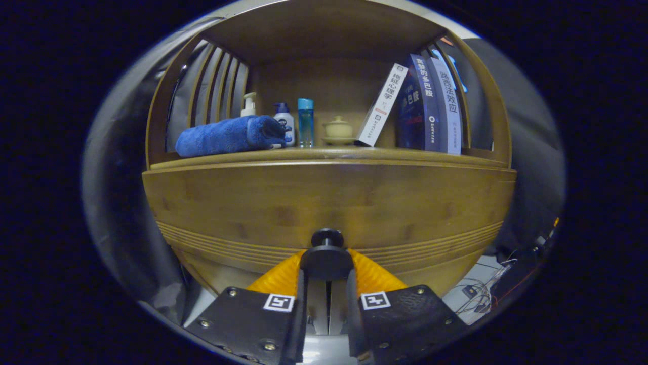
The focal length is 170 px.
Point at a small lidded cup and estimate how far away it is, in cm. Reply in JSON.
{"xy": [338, 130], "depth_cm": 35.6}
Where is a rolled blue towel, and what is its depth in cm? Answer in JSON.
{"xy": [228, 136], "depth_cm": 18.1}
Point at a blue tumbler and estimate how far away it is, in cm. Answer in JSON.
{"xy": [305, 121], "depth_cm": 37.2}
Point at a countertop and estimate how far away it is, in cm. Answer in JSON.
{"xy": [329, 156], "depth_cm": 12.2}
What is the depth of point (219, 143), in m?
0.18
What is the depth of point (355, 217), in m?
0.13
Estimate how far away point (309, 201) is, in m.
0.13
